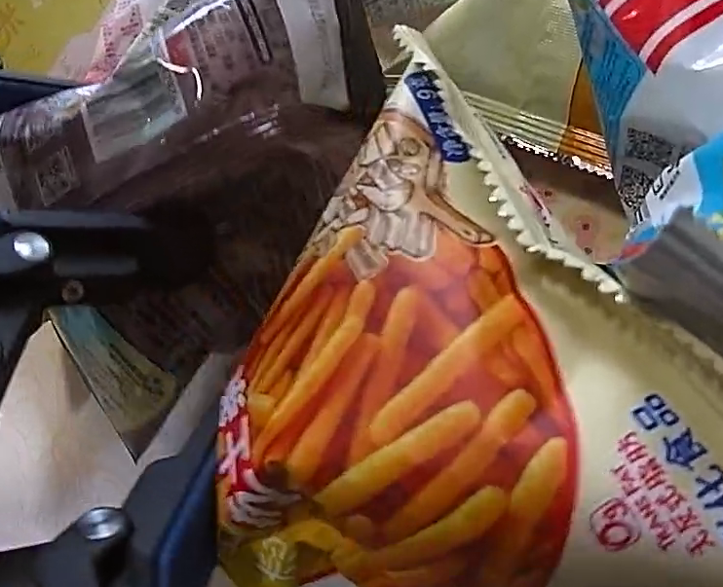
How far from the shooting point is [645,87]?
0.10 m

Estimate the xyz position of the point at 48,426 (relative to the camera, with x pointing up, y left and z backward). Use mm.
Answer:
(-52, 120, -203)

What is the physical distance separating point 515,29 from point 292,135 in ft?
0.27

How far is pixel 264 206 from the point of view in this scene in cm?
12.7

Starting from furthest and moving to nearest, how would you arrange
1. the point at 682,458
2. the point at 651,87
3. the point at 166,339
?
the point at 166,339 > the point at 651,87 > the point at 682,458

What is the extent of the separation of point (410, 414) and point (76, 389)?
0.18 m

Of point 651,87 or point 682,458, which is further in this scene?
point 651,87

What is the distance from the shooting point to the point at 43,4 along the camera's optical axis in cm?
26.7

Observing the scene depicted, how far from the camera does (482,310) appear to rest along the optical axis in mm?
72

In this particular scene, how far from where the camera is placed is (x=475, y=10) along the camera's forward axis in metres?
0.16

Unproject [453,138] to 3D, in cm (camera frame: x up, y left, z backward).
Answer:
(2.2, -1.3, -8.4)

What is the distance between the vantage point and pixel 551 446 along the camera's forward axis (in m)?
0.06

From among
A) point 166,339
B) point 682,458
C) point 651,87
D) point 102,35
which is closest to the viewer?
point 682,458

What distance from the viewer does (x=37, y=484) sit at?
0.19 meters

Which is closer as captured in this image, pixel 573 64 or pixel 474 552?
pixel 474 552

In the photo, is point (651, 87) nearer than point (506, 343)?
No

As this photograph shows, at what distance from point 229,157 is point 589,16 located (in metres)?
0.08

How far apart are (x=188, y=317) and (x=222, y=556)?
6.4 centimetres

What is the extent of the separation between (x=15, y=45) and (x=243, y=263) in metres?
0.23

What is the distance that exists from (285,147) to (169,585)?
0.09 metres

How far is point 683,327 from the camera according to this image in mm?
62

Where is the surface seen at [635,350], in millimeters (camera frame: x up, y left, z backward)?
(-7, -32, -64)

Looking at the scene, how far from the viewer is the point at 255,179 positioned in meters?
0.12
